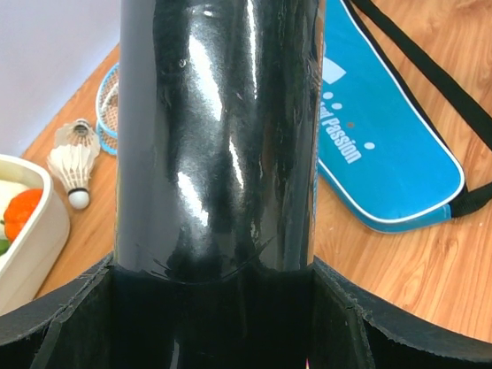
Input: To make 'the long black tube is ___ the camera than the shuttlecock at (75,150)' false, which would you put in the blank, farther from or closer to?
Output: farther from
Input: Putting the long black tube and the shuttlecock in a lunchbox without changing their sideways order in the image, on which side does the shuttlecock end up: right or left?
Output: left
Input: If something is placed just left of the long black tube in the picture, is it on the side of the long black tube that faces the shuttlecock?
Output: yes
